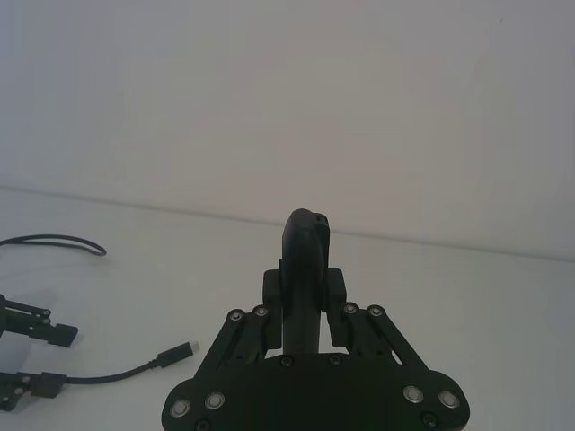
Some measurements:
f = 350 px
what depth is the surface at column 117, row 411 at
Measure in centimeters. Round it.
About 28 centimeters.

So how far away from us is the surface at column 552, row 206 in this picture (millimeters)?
About 503 millimeters.

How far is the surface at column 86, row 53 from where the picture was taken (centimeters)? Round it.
About 52 centimeters.

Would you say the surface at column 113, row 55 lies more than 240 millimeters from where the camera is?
Yes.

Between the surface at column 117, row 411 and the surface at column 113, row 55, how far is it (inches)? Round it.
About 19 inches.

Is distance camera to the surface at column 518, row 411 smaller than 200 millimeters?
No.

